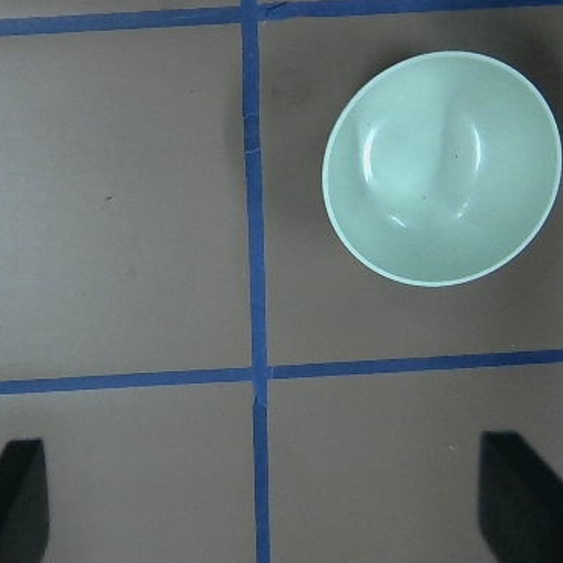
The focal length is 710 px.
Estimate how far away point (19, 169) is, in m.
0.45
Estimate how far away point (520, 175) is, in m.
0.42
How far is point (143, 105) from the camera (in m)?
0.44
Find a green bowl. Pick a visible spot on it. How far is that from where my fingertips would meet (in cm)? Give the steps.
Where the fingertips would meet: at (258, 451), depth ≈ 16.0 cm
Green bowl: at (442, 163), depth ≈ 45.0 cm
Ahead = object depth - fingertip depth = 45.0 - 16.0 = 29.0 cm
Right of the fingertips ≈ 13.7 cm
Down from the fingertips ≈ -7.8 cm
Total distance = √(ahead² + right² + down²) = √(29.0² + 13.7² + (-7.8)²) = 33.0 cm
